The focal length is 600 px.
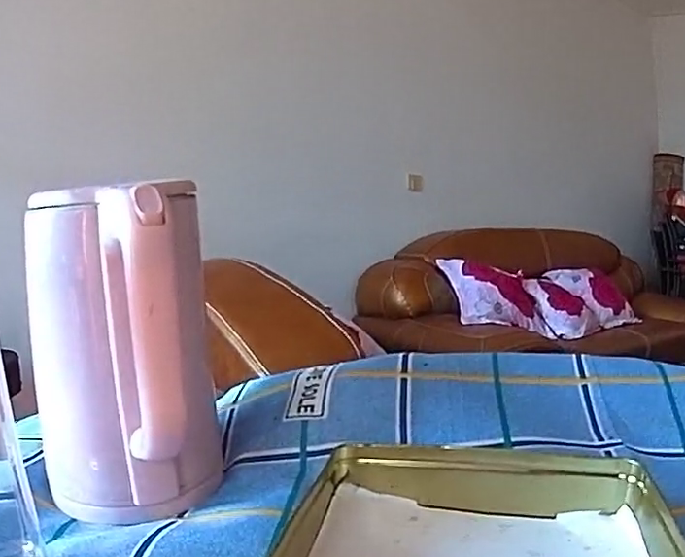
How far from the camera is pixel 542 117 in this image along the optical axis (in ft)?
11.796

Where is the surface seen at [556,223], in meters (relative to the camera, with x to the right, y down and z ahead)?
(1.357, -0.409, 3.666)

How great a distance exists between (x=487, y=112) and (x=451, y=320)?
4.868ft

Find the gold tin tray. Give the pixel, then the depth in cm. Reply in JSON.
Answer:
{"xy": [296, 544], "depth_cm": 27.8}

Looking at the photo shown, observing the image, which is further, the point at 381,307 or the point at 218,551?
the point at 381,307

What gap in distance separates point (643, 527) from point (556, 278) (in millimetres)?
2837

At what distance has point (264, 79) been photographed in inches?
104.61

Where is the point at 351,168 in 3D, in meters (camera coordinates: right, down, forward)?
(0.045, -0.548, 2.914)

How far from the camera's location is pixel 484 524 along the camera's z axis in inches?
13.23

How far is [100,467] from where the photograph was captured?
0.358 m

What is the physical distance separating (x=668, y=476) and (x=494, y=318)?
2153mm

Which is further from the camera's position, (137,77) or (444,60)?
(444,60)

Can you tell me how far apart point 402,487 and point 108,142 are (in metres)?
2.316

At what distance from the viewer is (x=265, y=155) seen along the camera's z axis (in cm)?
268.8

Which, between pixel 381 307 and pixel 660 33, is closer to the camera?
pixel 381 307

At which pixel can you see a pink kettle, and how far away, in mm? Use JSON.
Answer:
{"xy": [119, 359], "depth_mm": 339}

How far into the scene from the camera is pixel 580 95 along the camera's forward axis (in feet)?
12.428

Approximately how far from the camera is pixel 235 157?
2610 mm

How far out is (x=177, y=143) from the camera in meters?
2.471
